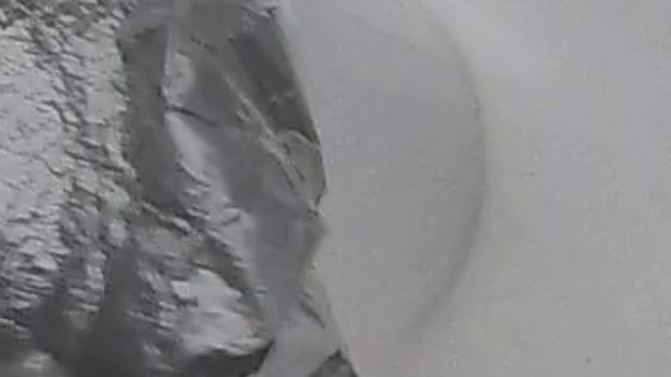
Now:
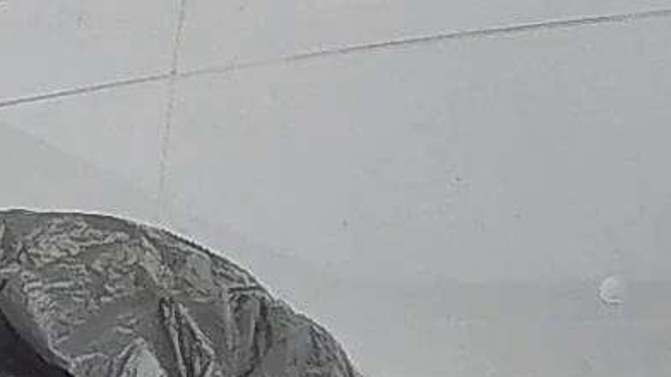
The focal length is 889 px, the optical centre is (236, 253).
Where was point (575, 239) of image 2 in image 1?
out of view
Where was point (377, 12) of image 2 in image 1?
out of view
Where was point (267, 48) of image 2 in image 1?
out of view
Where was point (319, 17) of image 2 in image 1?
out of view
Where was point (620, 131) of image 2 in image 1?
out of view
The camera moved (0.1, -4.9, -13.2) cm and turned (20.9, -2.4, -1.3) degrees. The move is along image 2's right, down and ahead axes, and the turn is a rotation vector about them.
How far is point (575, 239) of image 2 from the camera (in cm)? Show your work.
Same point in image 1: out of view, so can't triangulate
Depth by eye ≈ 46.2 cm
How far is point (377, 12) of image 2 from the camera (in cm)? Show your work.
Same point in image 1: out of view, so can't triangulate
Depth by eye ≈ 55.6 cm
